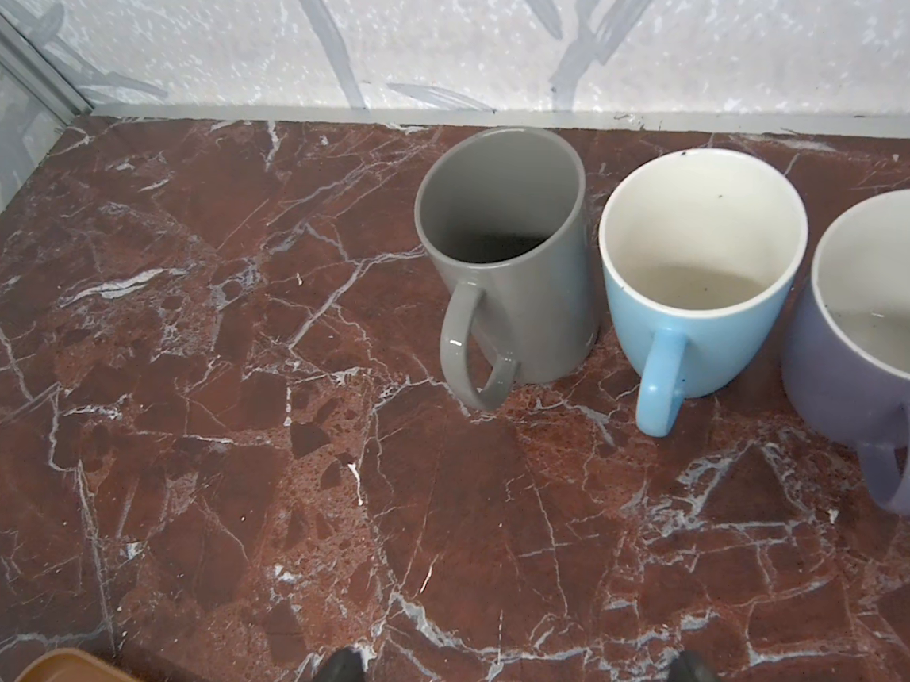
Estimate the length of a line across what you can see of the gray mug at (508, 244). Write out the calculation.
Physical size ≈ 13.1 cm
Edges: (487, 131), (534, 383)
Size in pixels = √((534 - 487)² + (383 - 131)²) = 256 px
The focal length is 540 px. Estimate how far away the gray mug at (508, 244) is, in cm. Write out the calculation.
Distance = focal length · physical size / size in pixels = 540 · 13.1 / 256 = 27.6 cm
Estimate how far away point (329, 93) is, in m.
0.517
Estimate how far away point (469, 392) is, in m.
0.251
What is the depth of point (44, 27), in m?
0.551
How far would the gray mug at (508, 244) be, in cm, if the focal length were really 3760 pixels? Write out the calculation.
Distance = focal length · physical size / size in pixels = 3760 · 13.1 / 256 = 192.4 cm
